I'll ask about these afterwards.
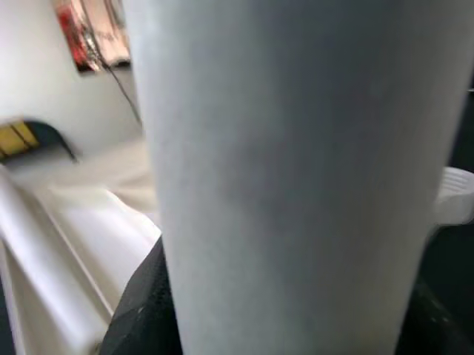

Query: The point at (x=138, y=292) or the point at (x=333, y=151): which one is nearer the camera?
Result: I'd say the point at (x=333, y=151).
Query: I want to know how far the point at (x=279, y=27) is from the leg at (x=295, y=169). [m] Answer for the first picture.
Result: My estimate is 0.020 m.
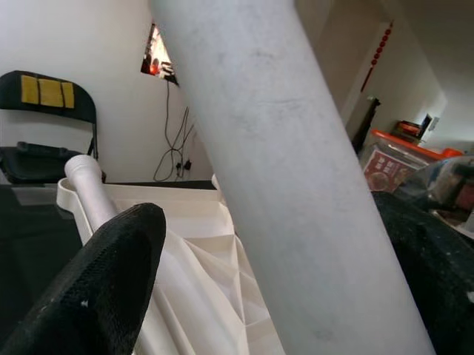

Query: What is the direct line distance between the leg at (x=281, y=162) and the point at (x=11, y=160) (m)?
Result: Roughly 1.047 m.
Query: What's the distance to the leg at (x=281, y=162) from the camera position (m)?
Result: It's about 0.060 m away.
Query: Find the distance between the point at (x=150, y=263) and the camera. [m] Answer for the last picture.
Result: It's 0.084 m away.
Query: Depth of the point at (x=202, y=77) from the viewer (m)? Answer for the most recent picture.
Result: 0.065 m or so.
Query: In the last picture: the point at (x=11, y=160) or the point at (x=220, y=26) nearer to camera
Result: I'd say the point at (x=220, y=26).
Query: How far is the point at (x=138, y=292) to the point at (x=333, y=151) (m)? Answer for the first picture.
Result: I get 0.052 m.
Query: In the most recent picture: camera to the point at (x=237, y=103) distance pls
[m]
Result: 0.062 m, roughly.
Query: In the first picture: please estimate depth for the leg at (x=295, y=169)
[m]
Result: It's about 0.044 m away.
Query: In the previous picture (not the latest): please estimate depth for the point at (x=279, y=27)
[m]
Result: Maybe 0.037 m.
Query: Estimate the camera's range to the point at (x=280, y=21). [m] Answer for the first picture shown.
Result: 0.037 m.
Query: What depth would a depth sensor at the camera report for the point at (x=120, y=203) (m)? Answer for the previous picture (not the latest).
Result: Around 0.323 m.
